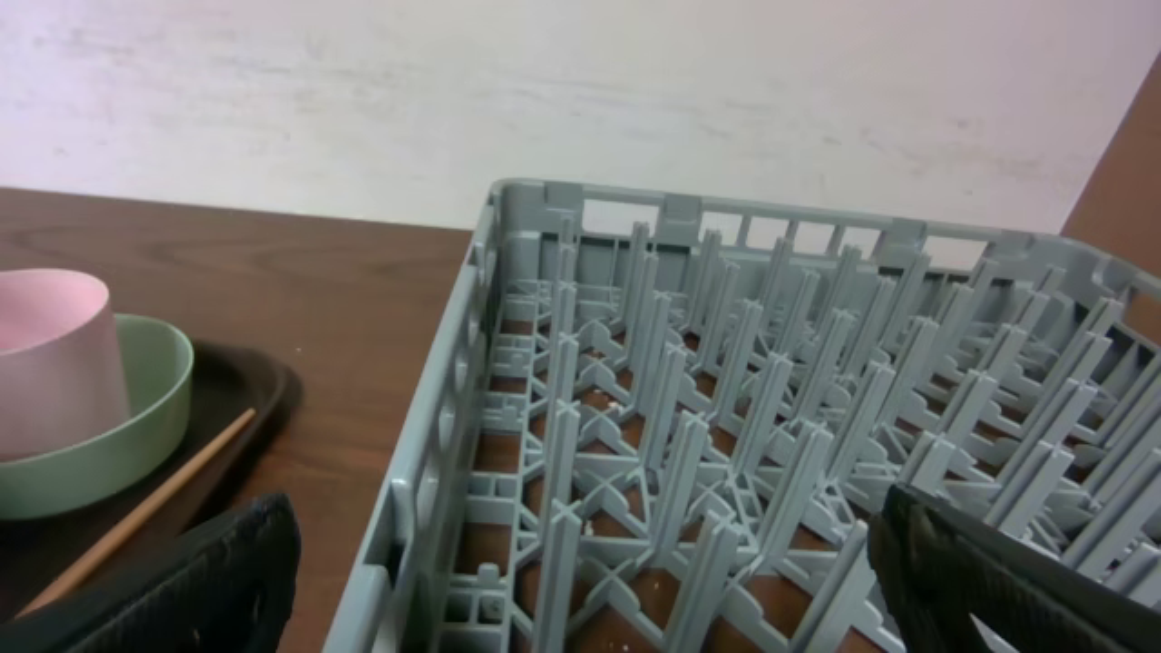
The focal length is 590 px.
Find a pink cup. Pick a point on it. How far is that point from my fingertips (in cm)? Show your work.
Where the fingertips would meet: pixel (573, 540), depth ≈ 9.5 cm
Pink cup: pixel (62, 374), depth ≈ 24.7 cm
Ahead = object depth - fingertip depth = 24.7 - 9.5 = 15.2 cm
Right of the fingertips ≈ -21.7 cm
Down from the fingertips ≈ -1.3 cm
Straight-line distance = √(ahead² + right² + down²) = √(15.2² + (-21.7)² + (-1.3)²) = 26.5 cm
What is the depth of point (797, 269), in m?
0.46
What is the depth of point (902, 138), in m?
0.56
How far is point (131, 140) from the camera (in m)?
0.56
